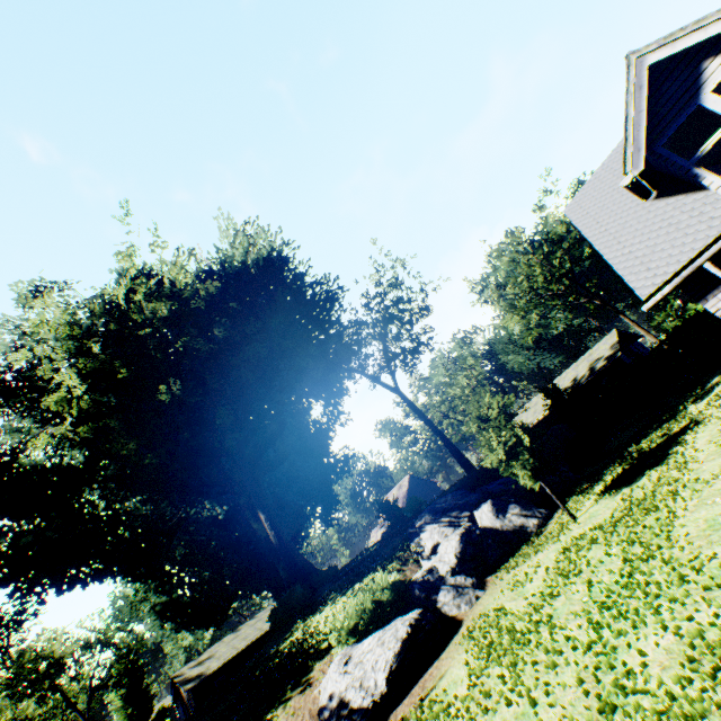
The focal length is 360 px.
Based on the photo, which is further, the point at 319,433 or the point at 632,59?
the point at 319,433

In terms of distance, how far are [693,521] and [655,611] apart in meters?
2.46

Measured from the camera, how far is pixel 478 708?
618 centimetres

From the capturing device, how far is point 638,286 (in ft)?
25.8

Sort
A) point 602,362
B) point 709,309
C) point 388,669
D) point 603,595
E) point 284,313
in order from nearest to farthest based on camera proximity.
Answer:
point 603,595, point 709,309, point 388,669, point 284,313, point 602,362

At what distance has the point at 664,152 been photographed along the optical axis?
23.9 ft

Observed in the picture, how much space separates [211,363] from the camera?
25484mm

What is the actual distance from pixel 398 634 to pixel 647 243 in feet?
39.0

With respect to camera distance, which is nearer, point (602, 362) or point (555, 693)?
point (555, 693)

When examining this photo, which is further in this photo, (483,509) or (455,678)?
(483,509)

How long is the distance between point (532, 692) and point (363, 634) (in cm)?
702

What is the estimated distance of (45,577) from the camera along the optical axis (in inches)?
748

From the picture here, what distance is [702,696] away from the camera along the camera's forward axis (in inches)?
140

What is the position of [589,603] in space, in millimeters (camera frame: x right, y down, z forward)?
(4250, 4501, 6684)

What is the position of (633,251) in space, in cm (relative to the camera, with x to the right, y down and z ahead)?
(646, -257, 852)

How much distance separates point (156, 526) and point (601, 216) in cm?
2897

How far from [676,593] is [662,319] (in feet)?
274

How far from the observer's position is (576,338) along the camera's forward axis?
262 ft

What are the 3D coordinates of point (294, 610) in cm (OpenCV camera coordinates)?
(-354, 1339, 1934)

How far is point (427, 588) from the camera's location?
12.1m

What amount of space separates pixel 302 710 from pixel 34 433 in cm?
2314

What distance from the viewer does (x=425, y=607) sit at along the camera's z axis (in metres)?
11.7

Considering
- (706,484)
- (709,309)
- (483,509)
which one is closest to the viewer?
(709,309)
